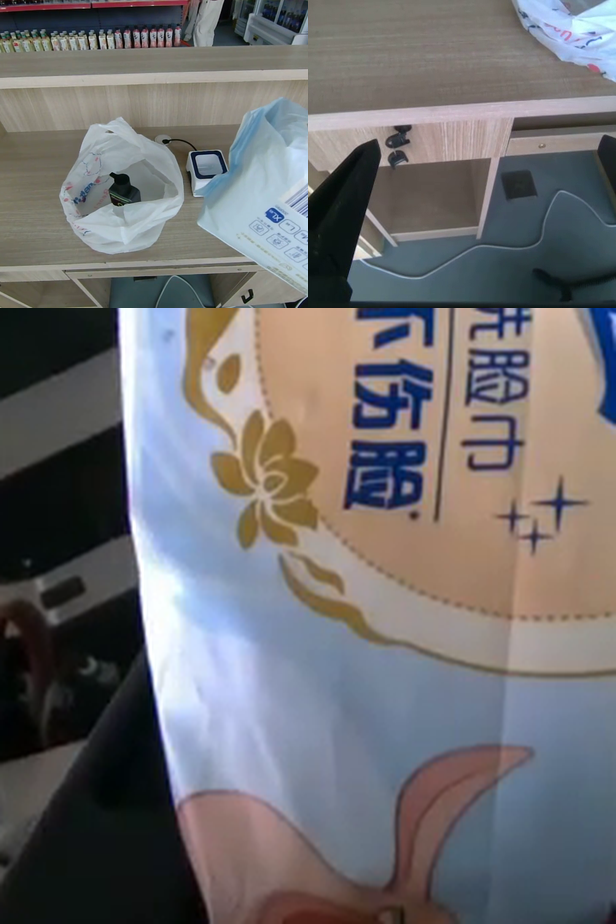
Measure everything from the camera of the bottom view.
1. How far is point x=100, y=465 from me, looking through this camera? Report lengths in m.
~0.556 m
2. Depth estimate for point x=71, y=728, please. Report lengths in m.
~0.520 m
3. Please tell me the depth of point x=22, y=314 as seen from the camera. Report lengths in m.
~0.576 m
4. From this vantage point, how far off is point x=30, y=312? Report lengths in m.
~0.576 m
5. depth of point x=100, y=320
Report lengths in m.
~0.568 m
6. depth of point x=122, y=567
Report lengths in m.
~0.543 m
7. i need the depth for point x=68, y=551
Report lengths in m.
~0.563 m
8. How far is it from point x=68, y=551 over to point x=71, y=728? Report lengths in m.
~0.114 m
